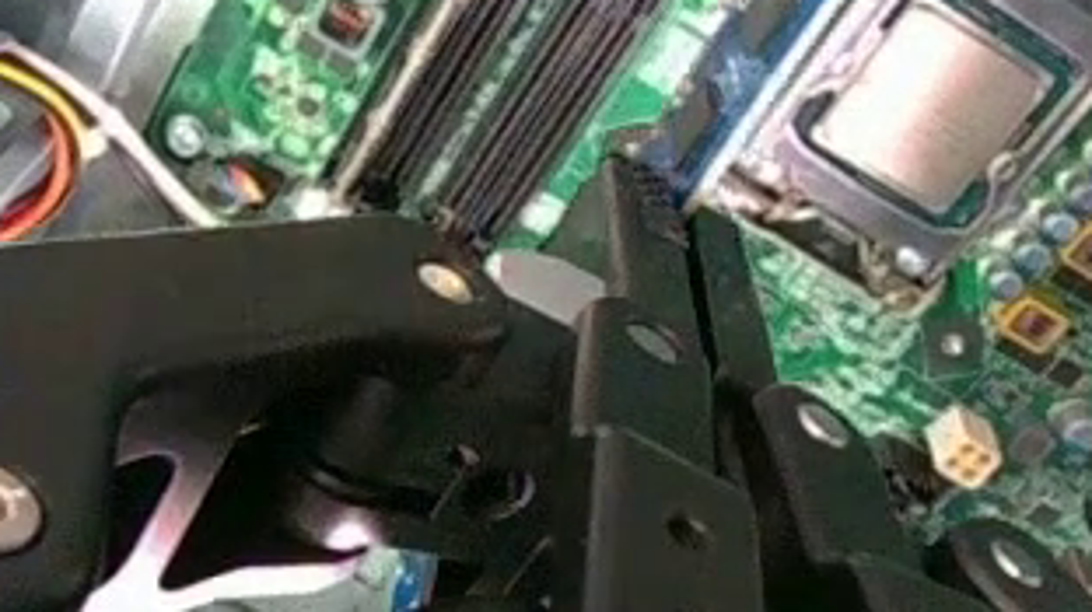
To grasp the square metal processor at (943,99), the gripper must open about 3.0 cm.
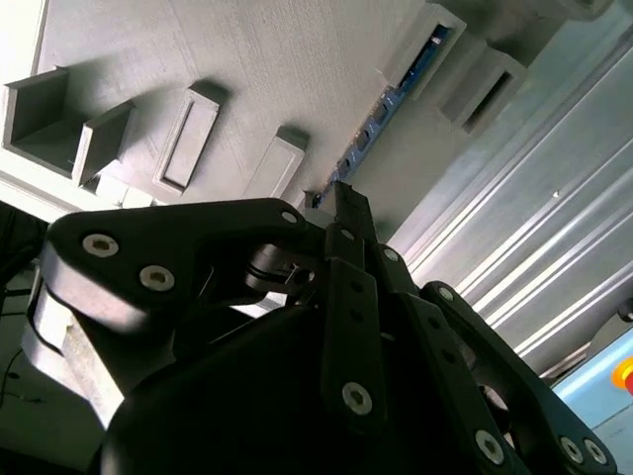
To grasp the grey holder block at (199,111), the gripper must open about 1.7 cm.
